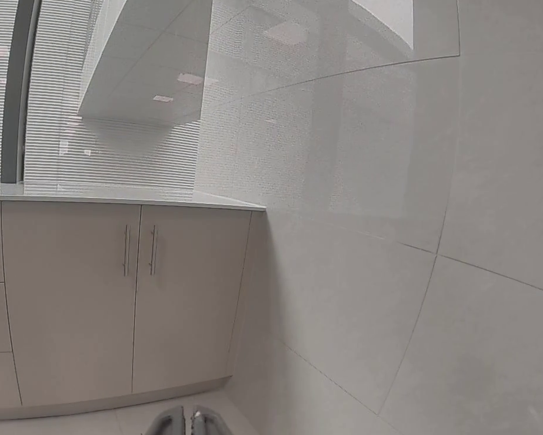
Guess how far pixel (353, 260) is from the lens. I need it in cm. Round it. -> 74 centimetres
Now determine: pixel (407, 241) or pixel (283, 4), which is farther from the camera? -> pixel (283, 4)
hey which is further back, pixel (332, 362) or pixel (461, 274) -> pixel (332, 362)
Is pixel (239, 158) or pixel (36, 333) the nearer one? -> pixel (36, 333)
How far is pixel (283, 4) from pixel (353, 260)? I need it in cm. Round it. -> 82 centimetres
